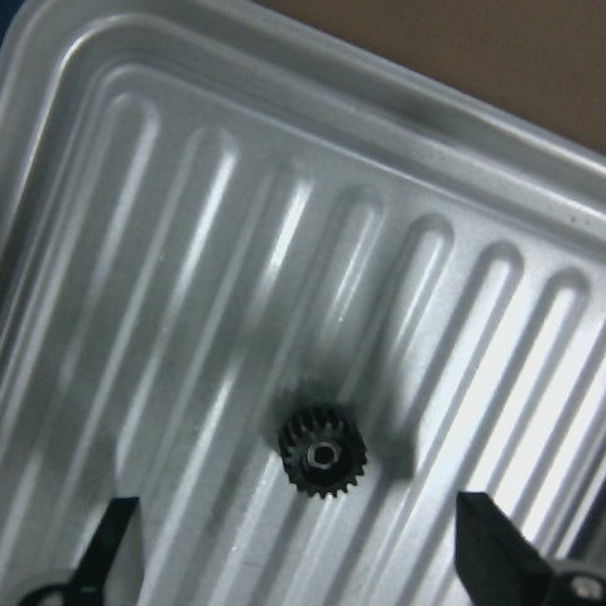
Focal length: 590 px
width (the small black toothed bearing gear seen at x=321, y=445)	2 cm
